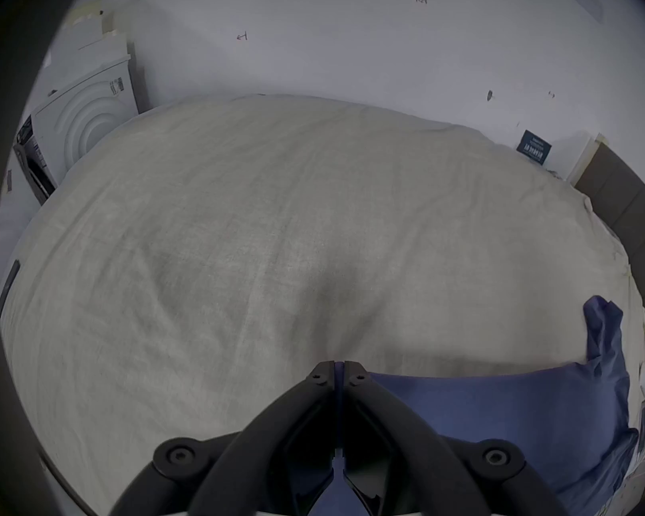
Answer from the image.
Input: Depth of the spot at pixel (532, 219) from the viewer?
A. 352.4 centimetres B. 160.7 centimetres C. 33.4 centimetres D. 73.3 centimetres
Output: C
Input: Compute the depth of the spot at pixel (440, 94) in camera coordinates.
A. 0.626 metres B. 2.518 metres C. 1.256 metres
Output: A
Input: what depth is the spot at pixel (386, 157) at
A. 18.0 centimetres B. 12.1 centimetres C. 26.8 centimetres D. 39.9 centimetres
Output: D
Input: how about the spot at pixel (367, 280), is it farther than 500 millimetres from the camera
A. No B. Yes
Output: A
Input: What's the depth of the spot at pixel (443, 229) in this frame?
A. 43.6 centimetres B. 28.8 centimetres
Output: B
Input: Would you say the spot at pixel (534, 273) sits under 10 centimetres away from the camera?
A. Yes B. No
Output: B
